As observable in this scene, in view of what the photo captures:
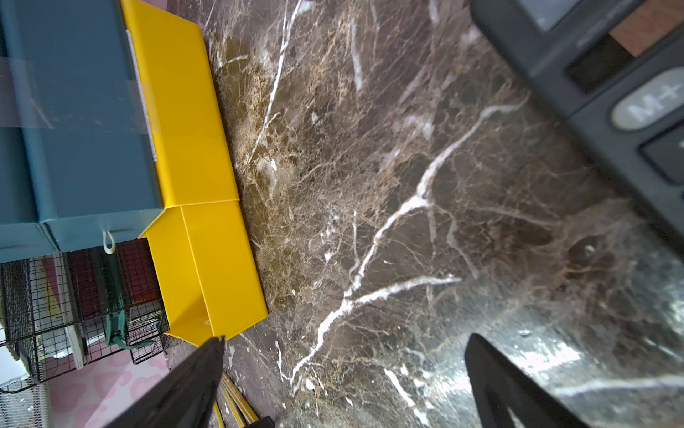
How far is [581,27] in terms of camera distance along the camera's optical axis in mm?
74

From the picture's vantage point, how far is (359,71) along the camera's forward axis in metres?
0.159

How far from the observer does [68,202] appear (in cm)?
18.4

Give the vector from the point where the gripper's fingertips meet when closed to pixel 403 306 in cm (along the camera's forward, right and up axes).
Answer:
(6.6, 4.2, -0.7)

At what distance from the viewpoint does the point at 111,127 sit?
0.707 feet

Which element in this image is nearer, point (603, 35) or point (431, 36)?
point (603, 35)

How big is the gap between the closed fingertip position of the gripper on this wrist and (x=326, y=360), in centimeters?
14.7

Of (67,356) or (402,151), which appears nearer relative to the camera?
(402,151)

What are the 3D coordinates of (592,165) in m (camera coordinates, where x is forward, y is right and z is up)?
(0.096, 0.102, 0.018)

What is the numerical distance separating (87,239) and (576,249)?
0.411 meters

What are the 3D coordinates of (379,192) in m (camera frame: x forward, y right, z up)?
(0.161, 0.027, 0.014)

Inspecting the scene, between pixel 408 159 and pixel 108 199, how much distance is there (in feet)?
0.800

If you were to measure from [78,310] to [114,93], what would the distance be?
324 mm

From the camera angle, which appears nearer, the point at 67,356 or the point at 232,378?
the point at 232,378

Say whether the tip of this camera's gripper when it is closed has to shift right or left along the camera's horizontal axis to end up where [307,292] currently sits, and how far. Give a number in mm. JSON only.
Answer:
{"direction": "left", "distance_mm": 30}

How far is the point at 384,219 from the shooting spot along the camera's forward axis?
162 mm

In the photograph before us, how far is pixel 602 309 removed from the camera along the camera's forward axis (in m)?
0.099

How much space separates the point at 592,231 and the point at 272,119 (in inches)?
9.07

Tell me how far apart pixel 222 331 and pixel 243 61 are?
25.5 cm

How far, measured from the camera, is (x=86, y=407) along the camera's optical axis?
2.035 ft

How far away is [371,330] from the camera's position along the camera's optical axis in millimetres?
182

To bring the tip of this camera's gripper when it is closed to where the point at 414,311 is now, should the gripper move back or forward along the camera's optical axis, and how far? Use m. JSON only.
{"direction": "forward", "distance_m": 0.061}

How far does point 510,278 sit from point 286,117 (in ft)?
0.645

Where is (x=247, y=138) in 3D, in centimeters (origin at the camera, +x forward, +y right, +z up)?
(26.2, -10.1, 7.7)

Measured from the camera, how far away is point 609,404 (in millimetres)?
101

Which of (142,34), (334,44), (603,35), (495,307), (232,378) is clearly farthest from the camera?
(232,378)

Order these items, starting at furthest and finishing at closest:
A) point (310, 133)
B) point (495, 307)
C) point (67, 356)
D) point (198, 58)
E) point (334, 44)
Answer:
point (67, 356), point (198, 58), point (310, 133), point (334, 44), point (495, 307)
